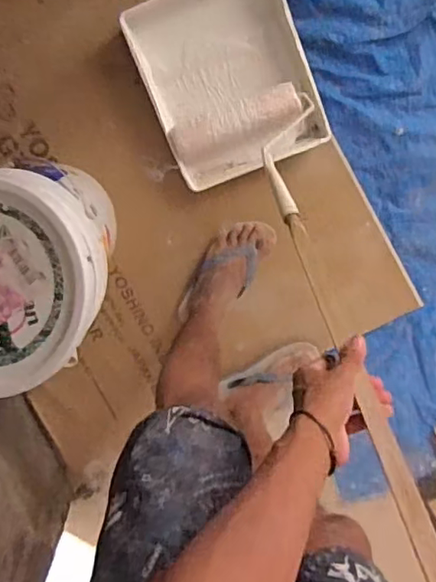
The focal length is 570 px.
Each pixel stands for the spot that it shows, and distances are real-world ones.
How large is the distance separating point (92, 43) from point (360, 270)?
2.245 ft

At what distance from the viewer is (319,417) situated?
561 mm

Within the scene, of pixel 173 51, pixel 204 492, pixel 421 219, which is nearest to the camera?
pixel 204 492

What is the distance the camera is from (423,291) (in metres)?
1.189

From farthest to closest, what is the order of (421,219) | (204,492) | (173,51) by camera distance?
(421,219)
(173,51)
(204,492)

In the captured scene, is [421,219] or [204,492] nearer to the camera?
[204,492]

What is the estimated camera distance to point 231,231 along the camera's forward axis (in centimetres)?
110.8

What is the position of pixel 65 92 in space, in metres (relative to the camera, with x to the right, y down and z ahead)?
(-0.290, -0.378, 1.004)

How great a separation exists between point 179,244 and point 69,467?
0.566 m

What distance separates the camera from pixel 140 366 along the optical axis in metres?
1.243

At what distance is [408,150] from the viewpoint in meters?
1.077

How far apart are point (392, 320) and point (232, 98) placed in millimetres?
546

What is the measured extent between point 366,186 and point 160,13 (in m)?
0.515

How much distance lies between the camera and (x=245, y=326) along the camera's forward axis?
3.976ft

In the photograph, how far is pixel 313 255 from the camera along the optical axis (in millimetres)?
1172

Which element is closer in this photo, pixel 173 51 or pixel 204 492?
pixel 204 492

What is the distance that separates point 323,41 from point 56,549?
43.36 inches

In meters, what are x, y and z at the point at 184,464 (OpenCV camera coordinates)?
(-0.038, 0.170, 0.636)

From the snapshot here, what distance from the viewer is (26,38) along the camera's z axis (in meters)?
0.971

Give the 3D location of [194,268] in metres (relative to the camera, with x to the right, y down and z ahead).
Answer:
(-0.051, -0.055, 1.171)

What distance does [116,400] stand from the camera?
1.270 meters

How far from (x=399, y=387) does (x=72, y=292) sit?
76.9 centimetres
